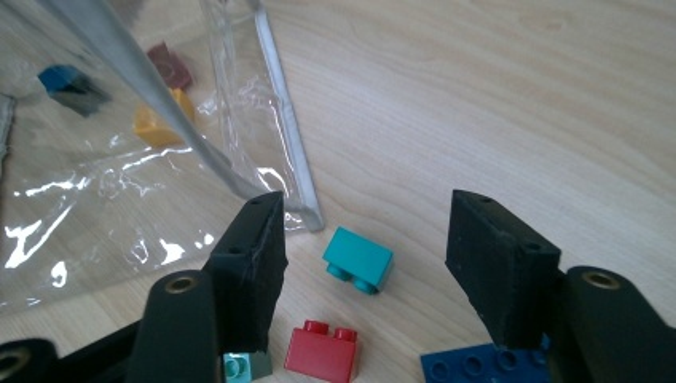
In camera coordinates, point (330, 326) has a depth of 19.5 cm.
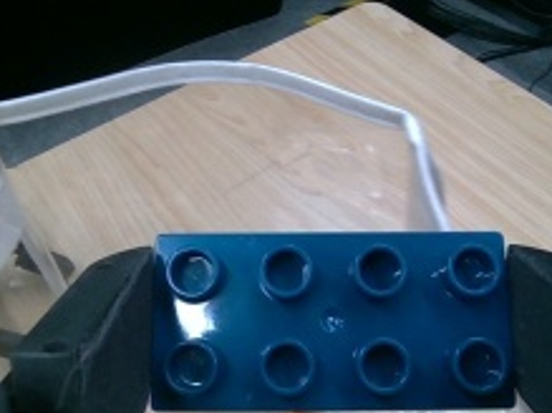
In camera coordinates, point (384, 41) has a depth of 61.3 cm.
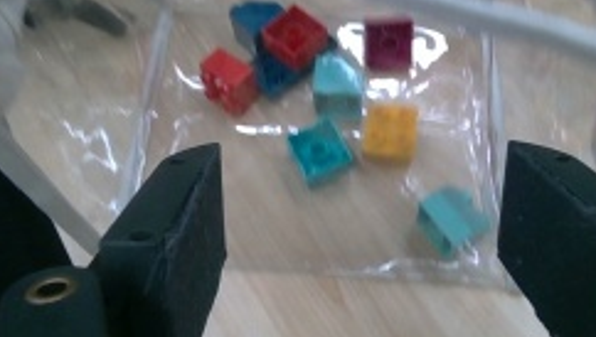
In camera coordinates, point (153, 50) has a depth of 38.8 cm.
